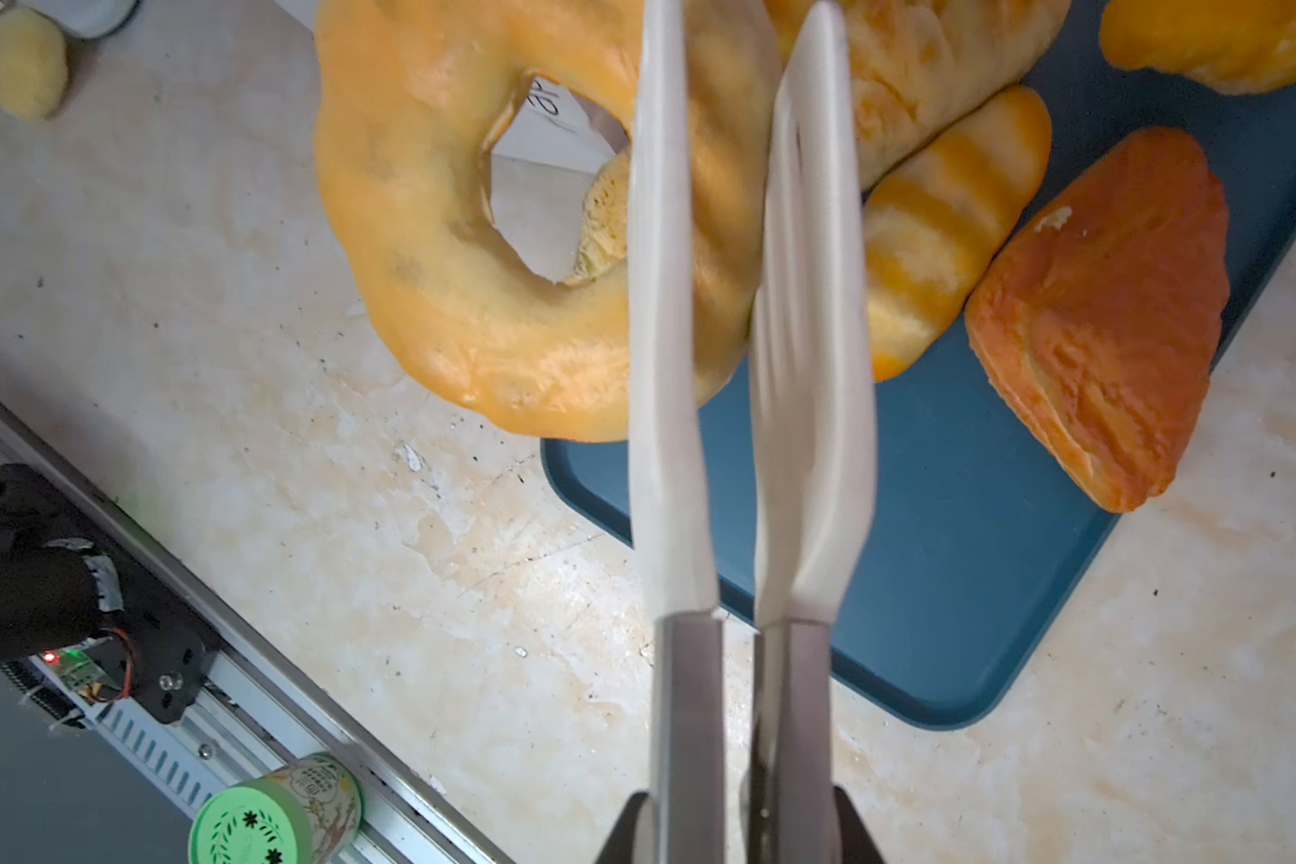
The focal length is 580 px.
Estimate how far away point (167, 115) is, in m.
0.359
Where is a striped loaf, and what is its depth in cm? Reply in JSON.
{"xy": [937, 240], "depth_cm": 24.1}
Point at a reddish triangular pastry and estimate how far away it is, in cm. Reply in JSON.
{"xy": [1105, 328], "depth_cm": 22.4}
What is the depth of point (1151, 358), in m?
0.223
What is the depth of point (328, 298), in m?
0.348
